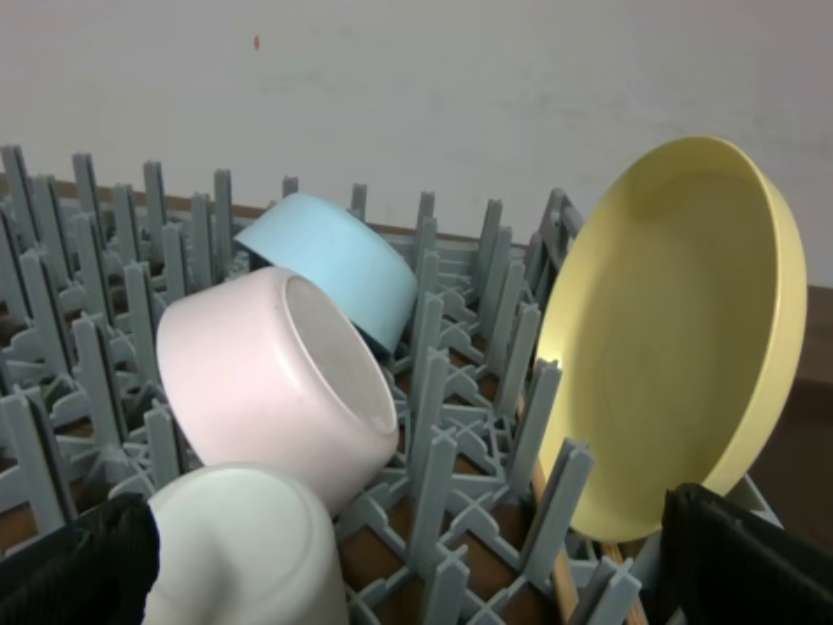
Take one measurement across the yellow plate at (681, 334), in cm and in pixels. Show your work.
Physical span: about 17.2 cm
Edges: (603, 543), (735, 146)
Span in the image = sqrt((735 - 603)^2 + (543 - 146)^2) = 418 px
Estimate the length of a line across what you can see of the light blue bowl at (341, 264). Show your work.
Physical span: about 10.1 cm
Edges: (269, 209), (409, 317)
Span in the image = sqrt((409 - 269)^2 + (317 - 209)^2) = 177 px
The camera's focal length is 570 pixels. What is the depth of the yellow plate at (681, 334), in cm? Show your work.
Depth = focal length * physical span / span in the image = 570 * 17.2 / 418 = 23.5 cm
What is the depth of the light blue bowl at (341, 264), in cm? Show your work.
Depth = focal length * physical span / span in the image = 570 * 10.1 / 177 = 32.5 cm
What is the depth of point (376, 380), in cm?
27.1
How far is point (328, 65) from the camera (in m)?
0.540
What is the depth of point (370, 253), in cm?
31.4
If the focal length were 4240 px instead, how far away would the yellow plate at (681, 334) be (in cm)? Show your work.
Depth = focal length * physical span / span in the image = 4240 * 17.2 / 418 = 174.5 cm
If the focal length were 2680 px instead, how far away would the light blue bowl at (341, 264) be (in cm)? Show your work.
Depth = focal length * physical span / span in the image = 2680 * 10.1 / 177 = 152.9 cm
